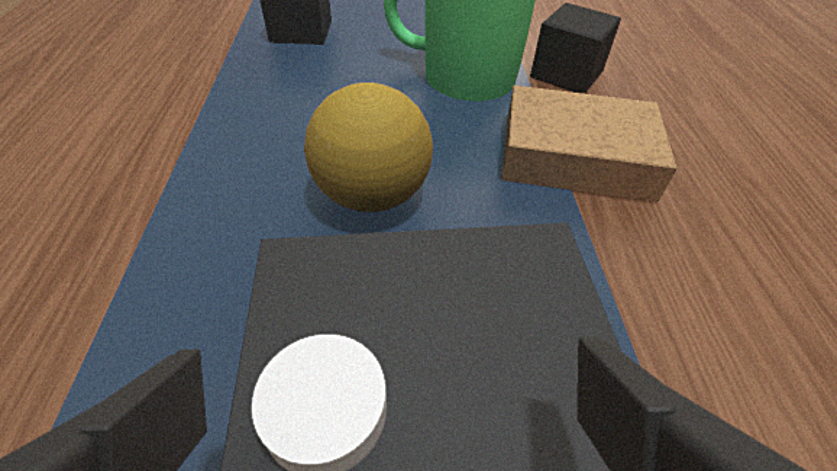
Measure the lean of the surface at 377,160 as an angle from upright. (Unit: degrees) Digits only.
28

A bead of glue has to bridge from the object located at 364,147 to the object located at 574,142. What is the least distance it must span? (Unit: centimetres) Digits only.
4

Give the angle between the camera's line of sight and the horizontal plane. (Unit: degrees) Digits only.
49

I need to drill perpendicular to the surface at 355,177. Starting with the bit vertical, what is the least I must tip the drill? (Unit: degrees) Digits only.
76

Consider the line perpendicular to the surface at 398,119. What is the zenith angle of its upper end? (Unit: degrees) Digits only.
36

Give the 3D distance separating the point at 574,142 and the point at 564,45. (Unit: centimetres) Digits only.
11

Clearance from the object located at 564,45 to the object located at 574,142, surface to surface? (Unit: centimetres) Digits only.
4

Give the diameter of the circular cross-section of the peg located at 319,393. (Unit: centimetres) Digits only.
4

